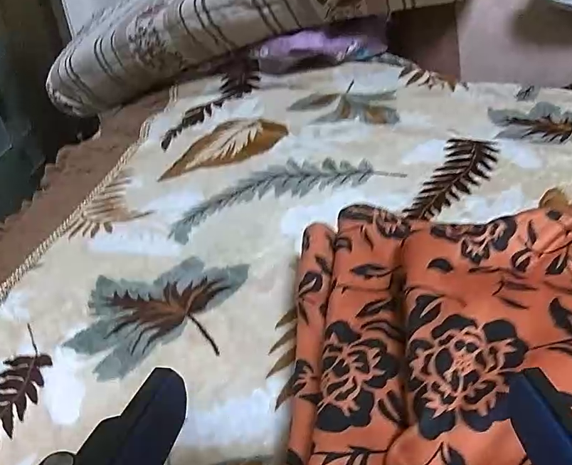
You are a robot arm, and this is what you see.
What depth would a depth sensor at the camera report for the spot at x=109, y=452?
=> 7.6 cm
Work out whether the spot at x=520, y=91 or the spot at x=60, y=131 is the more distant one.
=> the spot at x=60, y=131
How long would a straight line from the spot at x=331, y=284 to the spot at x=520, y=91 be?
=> 50.7 cm
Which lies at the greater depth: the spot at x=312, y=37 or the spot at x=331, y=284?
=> the spot at x=312, y=37
